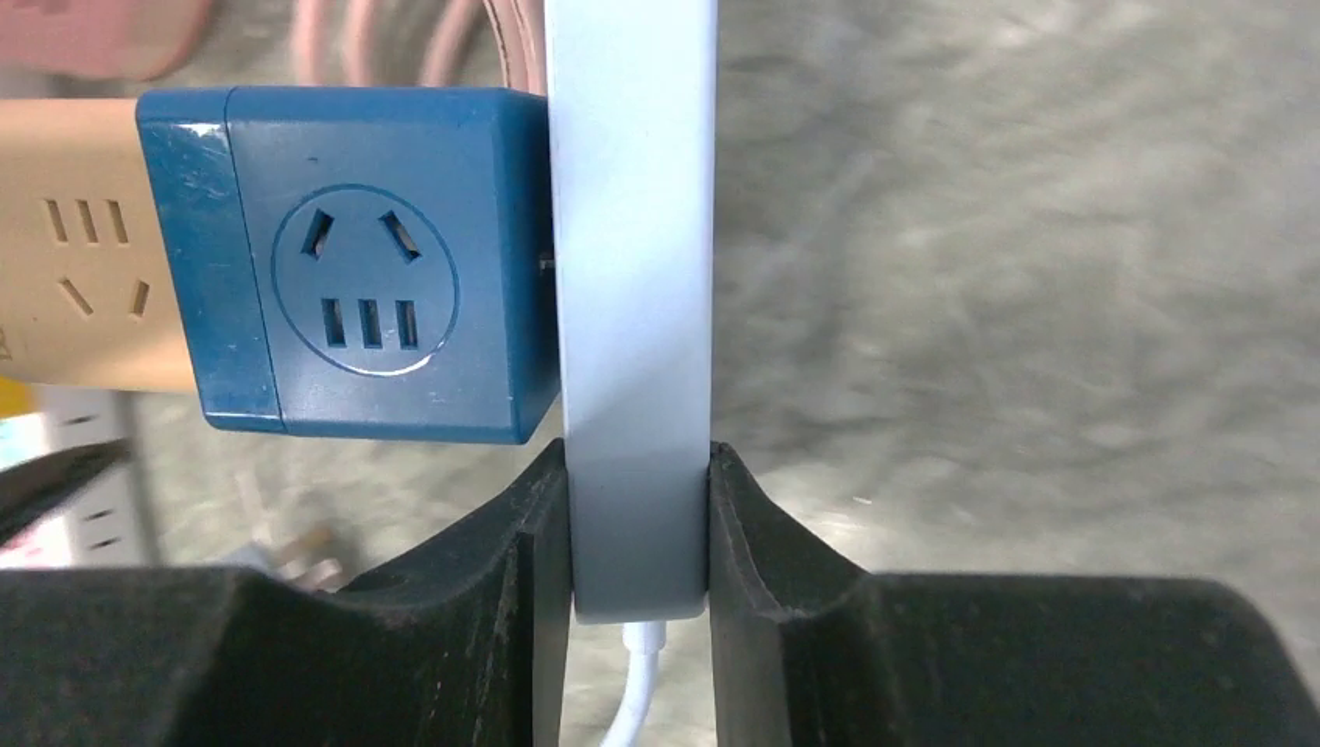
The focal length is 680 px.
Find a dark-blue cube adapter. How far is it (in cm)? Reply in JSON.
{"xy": [355, 198], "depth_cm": 10.5}
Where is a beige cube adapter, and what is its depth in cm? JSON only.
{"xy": [89, 307], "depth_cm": 12.9}
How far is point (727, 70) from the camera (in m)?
0.166
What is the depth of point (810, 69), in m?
0.158
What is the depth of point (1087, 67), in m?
0.136
